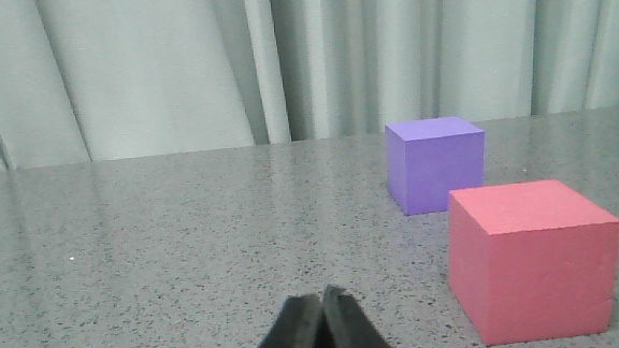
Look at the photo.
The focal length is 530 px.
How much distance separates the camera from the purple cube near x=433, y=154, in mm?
388 mm.
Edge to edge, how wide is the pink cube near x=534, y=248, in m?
0.083 m.
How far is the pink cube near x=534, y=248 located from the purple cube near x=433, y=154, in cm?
16.6 cm.
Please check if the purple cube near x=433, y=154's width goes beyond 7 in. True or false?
False.
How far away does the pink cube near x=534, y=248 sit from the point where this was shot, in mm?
233 mm.
